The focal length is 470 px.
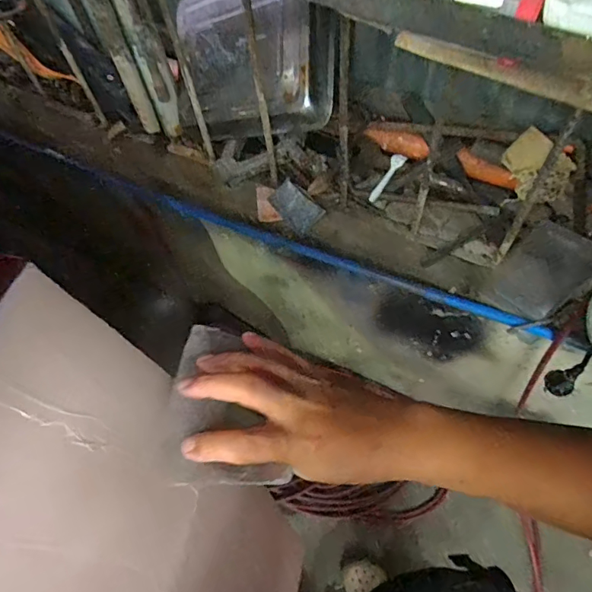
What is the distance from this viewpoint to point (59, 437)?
0.308m

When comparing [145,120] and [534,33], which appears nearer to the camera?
[534,33]

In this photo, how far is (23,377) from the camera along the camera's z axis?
30.5 centimetres

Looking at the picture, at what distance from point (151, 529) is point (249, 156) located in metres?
0.778

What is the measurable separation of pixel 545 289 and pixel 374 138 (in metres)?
0.439

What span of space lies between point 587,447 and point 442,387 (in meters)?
0.940

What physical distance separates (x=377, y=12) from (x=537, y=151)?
61.0cm

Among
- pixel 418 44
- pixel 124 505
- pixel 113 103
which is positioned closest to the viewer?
pixel 124 505

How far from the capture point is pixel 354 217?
0.935 meters

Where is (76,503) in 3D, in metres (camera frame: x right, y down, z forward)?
(-0.141, 0.133, 0.303)

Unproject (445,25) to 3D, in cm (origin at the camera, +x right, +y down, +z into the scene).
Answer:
(9.8, -17.8, 30.9)

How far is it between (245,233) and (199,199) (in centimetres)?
14.6

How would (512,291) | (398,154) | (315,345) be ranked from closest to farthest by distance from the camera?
(512,291) < (398,154) < (315,345)

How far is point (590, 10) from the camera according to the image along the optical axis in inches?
10.73

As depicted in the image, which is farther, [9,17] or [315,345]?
[315,345]

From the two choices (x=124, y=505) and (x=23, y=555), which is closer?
(x=23, y=555)

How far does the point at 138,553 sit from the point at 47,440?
0.318 ft

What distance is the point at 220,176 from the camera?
1015mm

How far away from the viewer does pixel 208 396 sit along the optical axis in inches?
13.24

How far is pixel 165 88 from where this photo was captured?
946 mm

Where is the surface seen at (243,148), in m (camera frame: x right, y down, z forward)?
(-0.105, -0.298, 0.951)

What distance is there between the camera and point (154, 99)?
0.975 metres

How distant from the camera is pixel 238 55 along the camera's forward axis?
871 mm
